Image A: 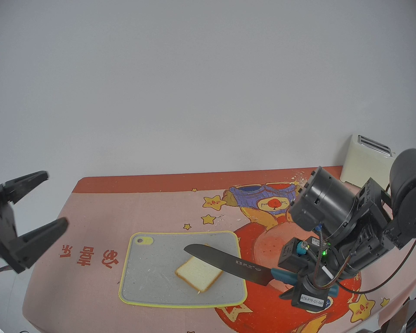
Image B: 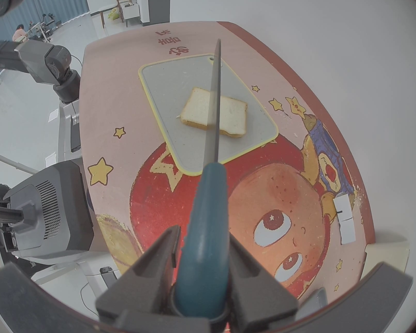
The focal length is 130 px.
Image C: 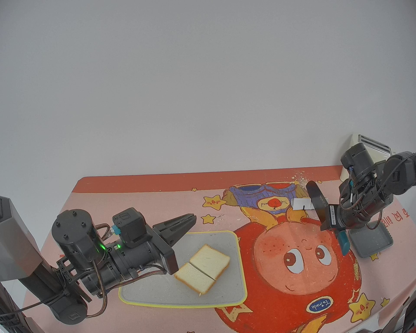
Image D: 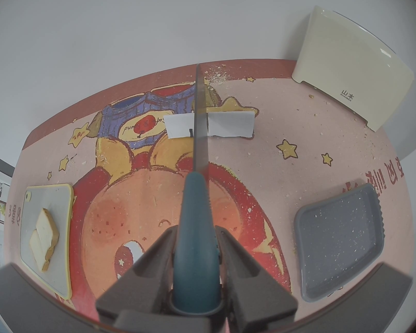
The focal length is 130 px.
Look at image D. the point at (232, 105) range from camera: 0.20 m.
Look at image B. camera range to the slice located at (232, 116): 0.21 m.
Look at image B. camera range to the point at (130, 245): 0.14 m.
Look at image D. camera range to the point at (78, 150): 0.19 m.
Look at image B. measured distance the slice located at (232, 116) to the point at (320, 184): 0.23 m.
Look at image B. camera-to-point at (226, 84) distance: 0.25 m.
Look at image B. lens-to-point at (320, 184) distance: 0.23 m.
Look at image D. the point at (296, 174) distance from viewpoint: 0.15 m.
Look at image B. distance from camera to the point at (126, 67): 0.22 m.
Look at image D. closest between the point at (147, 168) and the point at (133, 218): The point at (133, 218).
